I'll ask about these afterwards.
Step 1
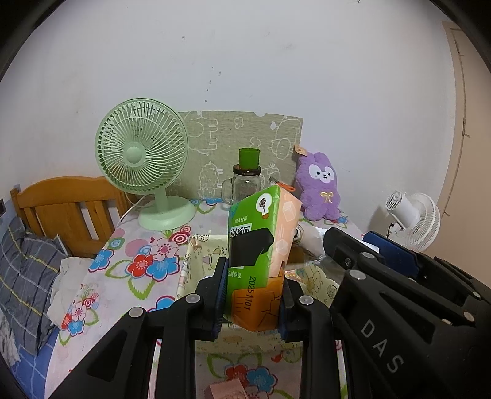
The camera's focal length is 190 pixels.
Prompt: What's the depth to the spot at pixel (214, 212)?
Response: 539 mm.

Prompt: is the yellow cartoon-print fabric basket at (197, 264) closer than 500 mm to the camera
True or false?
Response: True.

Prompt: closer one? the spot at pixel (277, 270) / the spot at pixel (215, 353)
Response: The spot at pixel (277, 270).

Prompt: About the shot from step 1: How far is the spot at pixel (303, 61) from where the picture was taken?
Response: 421 mm.

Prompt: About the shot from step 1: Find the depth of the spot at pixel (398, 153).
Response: 603 mm.

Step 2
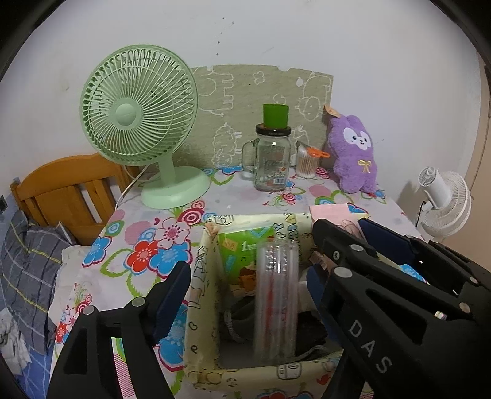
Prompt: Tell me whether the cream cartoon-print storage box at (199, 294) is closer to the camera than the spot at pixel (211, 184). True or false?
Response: True.

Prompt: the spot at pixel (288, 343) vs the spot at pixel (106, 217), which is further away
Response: The spot at pixel (106, 217).

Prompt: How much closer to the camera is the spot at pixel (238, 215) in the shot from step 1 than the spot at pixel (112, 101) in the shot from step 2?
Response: 83 mm.

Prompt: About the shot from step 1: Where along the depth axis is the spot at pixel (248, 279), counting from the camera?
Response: 84 mm.

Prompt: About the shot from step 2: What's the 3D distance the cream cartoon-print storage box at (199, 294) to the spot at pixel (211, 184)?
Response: 337 mm.

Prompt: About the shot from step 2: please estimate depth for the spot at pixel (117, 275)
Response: 236 mm.

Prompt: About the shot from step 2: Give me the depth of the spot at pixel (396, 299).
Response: 45 mm.

